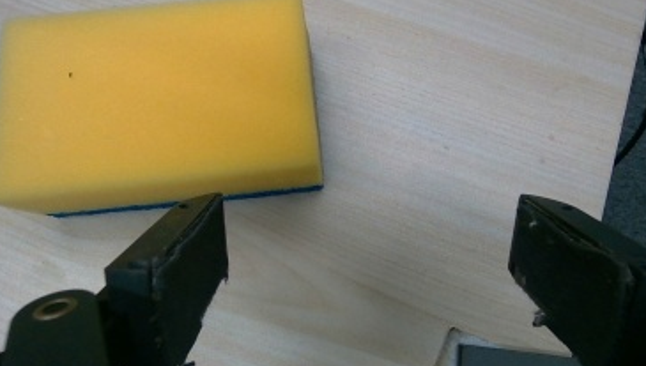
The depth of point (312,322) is 142 millimetres.
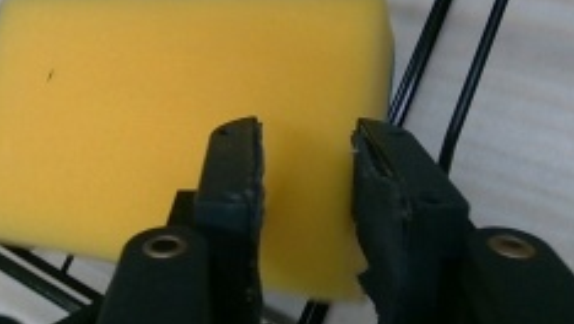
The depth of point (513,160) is 172 millimetres.
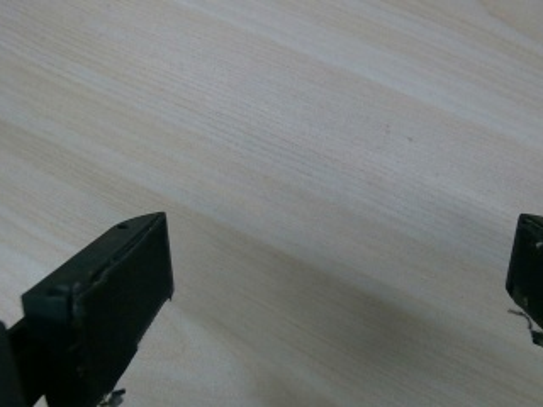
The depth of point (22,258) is 151 millimetres.
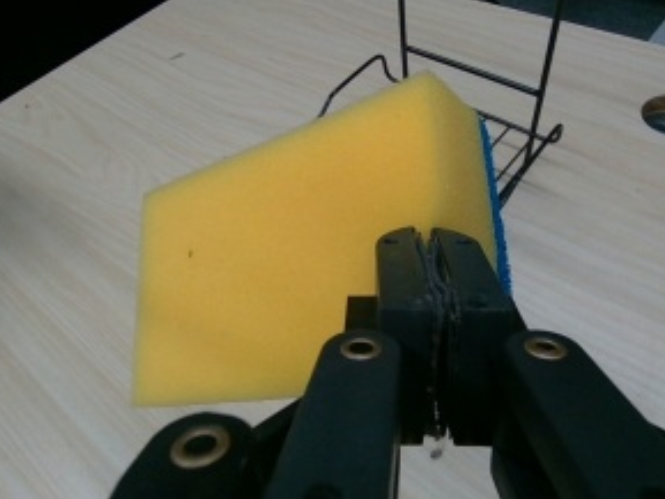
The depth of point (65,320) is 344 millimetres.
